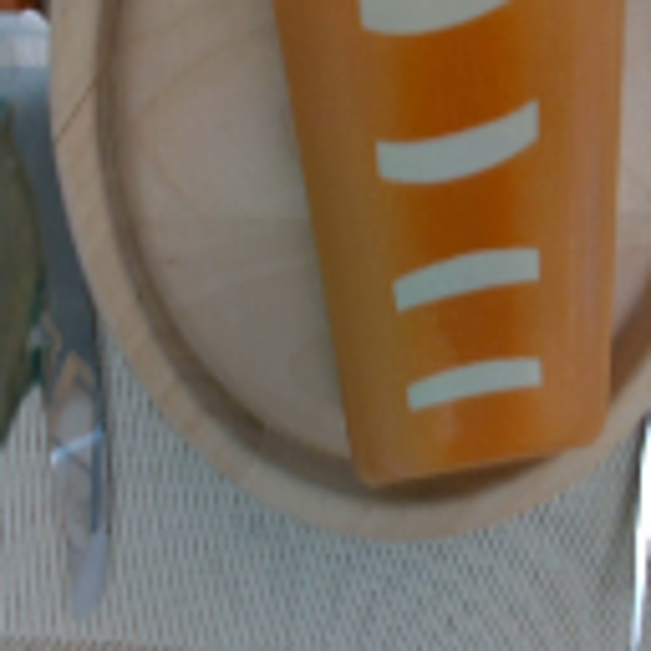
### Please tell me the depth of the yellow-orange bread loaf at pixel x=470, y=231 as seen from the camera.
0.095 m

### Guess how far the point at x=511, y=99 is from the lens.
0.088 m

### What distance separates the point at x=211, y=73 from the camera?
0.128 m

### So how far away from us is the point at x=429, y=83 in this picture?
0.088 m

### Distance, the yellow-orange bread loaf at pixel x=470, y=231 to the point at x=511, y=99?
0.015 m

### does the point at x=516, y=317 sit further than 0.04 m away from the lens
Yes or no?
yes

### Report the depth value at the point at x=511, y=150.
0.091 m

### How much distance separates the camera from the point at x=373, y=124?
0.092 m

